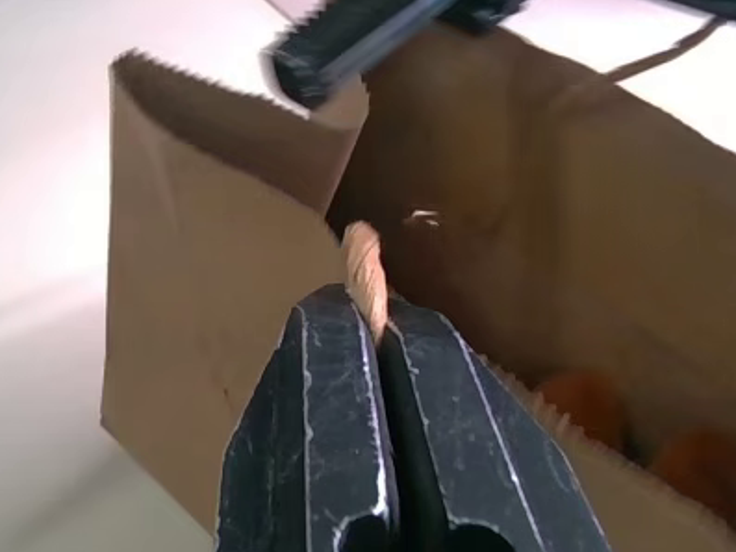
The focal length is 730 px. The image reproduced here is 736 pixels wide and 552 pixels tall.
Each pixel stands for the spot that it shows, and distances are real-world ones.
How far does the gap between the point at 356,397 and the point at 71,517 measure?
195 mm

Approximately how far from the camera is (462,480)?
0.205ft

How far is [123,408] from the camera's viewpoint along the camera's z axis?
218 mm

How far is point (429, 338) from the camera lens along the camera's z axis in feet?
0.260

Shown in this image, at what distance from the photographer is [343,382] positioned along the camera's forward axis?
0.228 feet

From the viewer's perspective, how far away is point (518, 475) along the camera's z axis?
64 millimetres

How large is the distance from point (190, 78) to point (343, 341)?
74mm

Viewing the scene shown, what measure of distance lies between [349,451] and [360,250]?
36 millimetres

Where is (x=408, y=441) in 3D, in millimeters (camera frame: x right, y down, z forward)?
(4, 15, 68)

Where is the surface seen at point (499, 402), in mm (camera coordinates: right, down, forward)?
(12, 12, 71)

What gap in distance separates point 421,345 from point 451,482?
0.018 m

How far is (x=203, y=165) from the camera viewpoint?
122 mm

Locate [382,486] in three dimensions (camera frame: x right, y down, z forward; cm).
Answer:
(0.1, 1.7, 6.1)

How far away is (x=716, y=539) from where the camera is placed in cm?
11.6

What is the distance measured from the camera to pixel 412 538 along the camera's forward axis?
0.207 ft

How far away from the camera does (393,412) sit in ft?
0.236
